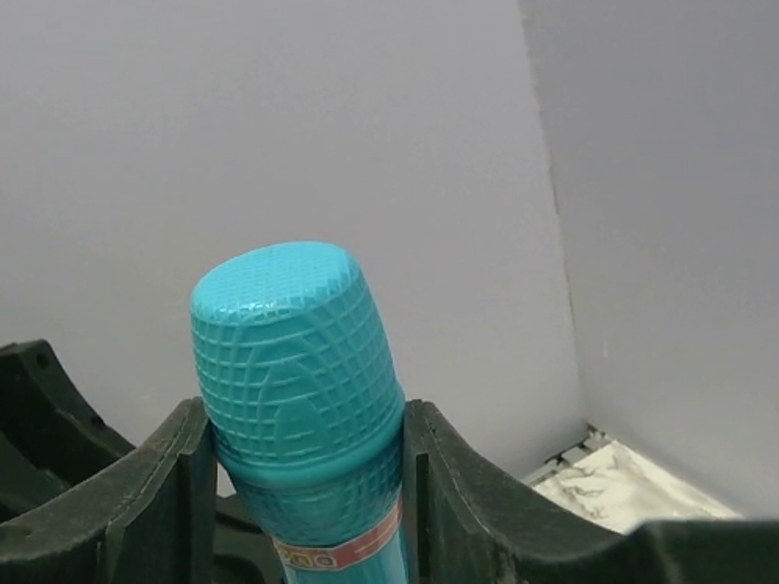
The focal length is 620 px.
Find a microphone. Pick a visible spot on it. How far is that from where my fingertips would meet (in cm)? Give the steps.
Where the fingertips would meet: pixel (315, 416), depth: about 14.9 cm
Microphone: pixel (302, 395), depth: about 11.6 cm
Ahead = object depth - fingertip depth = 11.6 - 14.9 = -3.3 cm
Right of the fingertips: about -0.1 cm
Down from the fingertips: about -0.8 cm
Total distance = sqrt(ahead^2 + right^2 + down^2) = sqrt((-3.3)^2 + (-0.1)^2 + (-0.8)^2) = 3.4 cm
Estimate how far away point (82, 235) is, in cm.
44.0
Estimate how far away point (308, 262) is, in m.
0.125
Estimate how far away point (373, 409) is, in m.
0.124
